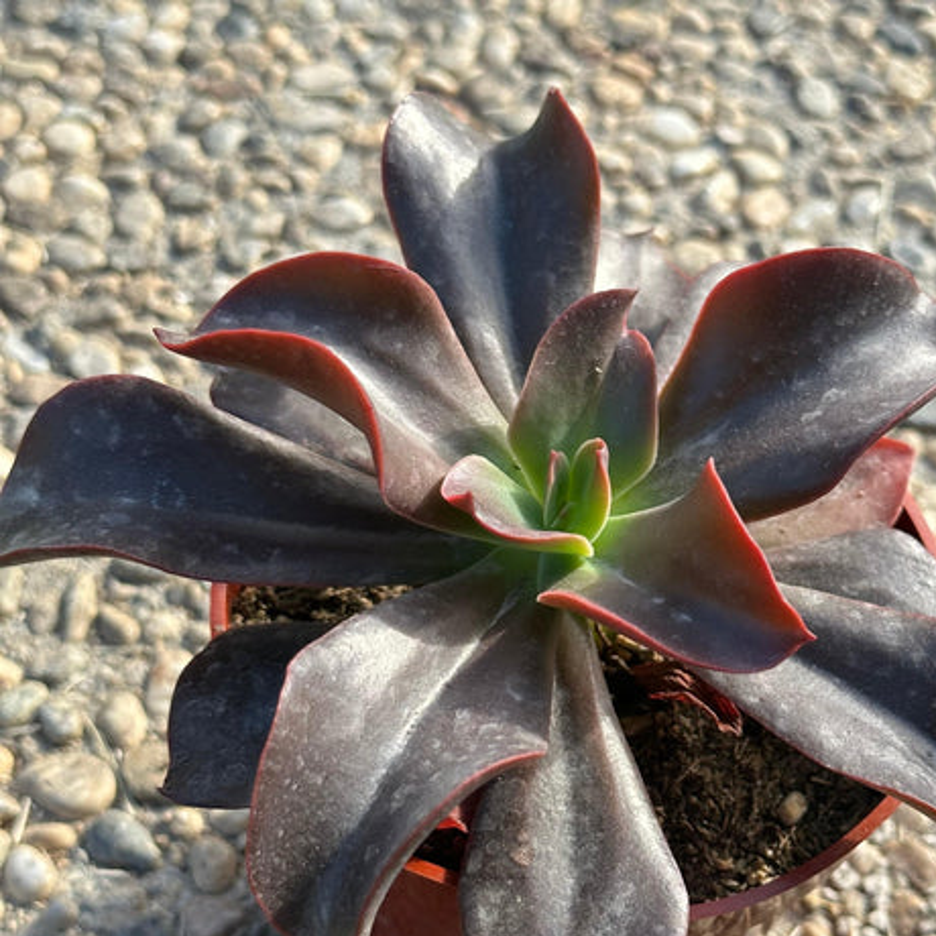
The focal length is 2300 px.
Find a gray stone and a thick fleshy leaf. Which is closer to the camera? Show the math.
Gray stone: pixel (70, 784), depth ~ 47.7 cm
Thick fleshy leaf: pixel (570, 875), depth ~ 35.5 cm
Depths: 35.5 < 47.7
Closer: thick fleshy leaf
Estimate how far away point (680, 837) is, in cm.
40.9
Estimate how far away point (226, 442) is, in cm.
37.1
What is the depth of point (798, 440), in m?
0.366
